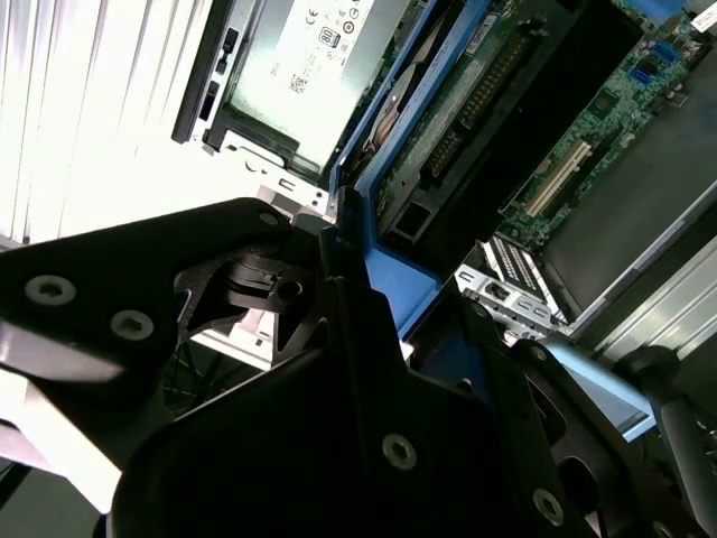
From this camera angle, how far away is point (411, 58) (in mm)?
203

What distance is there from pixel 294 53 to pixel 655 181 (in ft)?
0.98

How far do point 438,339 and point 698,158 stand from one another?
314 millimetres

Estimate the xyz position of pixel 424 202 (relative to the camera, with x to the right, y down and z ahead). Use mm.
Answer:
(20, -19, 131)

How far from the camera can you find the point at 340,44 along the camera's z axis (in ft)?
0.89

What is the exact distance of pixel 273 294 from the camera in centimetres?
11.1

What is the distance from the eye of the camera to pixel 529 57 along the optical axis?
109mm

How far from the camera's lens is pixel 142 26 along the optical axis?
416 millimetres

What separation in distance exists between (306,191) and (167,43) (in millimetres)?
248

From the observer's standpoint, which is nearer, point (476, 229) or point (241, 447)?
point (241, 447)

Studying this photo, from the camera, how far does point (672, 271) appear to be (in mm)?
318

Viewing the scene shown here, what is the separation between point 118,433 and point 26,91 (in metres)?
0.54

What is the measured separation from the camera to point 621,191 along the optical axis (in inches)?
15.52

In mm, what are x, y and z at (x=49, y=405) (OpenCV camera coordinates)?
(-45, 20, 64)

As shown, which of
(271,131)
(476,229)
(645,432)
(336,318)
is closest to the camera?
(336,318)

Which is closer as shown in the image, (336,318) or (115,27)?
(336,318)

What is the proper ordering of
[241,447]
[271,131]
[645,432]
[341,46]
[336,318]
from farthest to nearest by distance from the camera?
[645,432] > [271,131] > [341,46] > [336,318] > [241,447]

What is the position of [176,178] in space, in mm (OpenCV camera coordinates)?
(-202, -98, 493)

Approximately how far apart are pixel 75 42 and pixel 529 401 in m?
0.52

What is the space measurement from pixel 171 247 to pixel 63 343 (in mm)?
29

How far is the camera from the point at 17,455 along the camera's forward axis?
8.1cm

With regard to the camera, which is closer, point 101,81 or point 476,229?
point 476,229

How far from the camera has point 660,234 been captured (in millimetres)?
312
